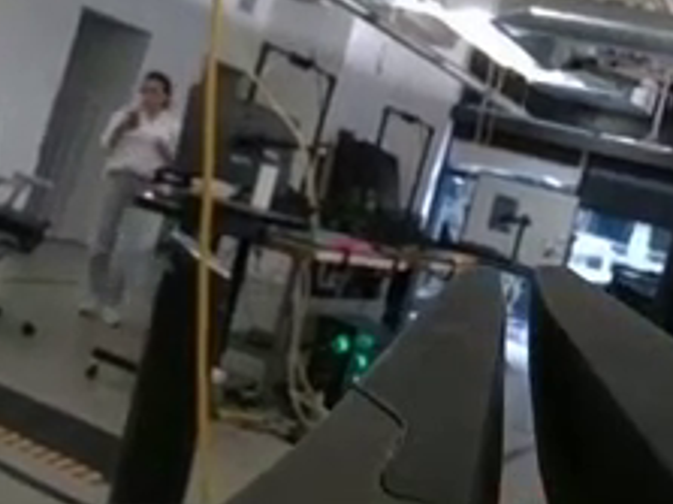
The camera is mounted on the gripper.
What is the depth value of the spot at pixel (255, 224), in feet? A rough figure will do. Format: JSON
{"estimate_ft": 14}
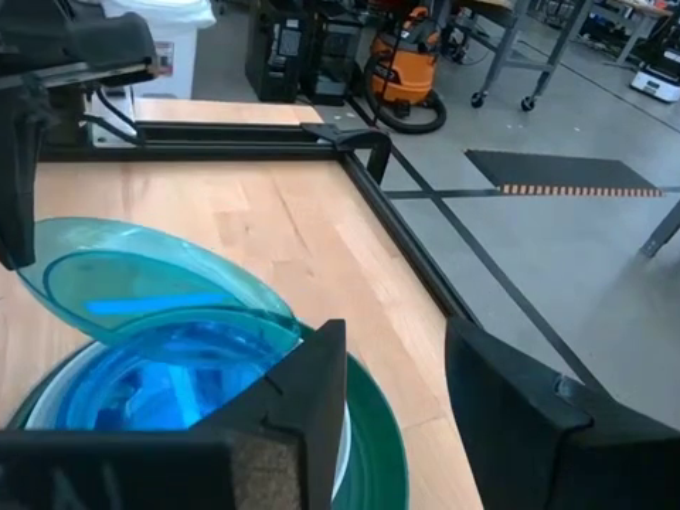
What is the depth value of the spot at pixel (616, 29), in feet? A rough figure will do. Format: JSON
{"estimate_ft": 20}
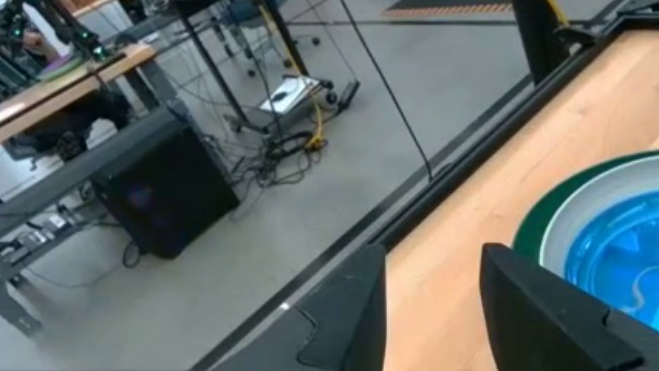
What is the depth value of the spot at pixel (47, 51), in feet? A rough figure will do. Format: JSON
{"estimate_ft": 9}
